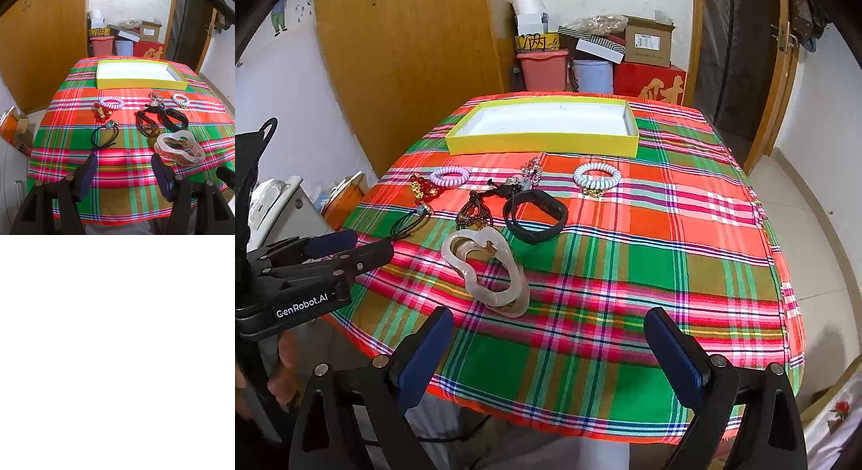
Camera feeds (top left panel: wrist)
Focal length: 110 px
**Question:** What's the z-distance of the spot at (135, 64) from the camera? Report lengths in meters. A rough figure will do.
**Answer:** Looks like 0.39 m.

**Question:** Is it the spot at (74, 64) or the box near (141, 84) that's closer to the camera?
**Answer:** That's the box near (141, 84).

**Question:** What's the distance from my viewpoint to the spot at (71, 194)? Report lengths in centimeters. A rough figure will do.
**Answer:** Around 6 cm.

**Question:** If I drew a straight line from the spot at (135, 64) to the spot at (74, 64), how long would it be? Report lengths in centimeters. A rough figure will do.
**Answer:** That's roughly 54 cm.

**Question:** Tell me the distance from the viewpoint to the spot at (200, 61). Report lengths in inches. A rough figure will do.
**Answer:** 35 in or so.

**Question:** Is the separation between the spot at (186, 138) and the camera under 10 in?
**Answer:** Yes

